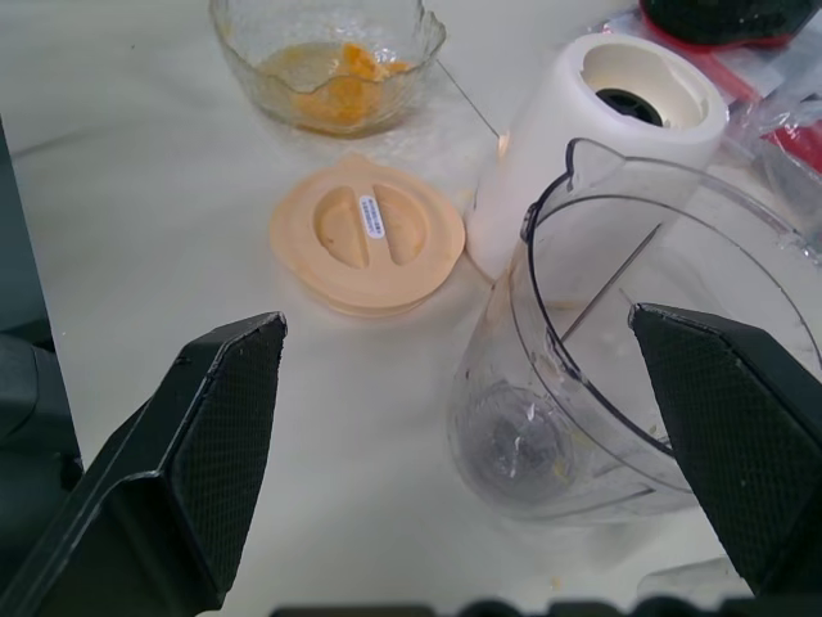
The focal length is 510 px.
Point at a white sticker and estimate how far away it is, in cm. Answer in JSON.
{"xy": [373, 219], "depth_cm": 35.2}
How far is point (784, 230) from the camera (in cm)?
19.9
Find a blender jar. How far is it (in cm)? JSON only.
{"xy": [614, 257], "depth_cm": 24.2}
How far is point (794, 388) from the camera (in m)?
0.065
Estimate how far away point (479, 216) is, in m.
0.362
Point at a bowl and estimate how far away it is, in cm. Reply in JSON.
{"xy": [312, 48], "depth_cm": 46.3}
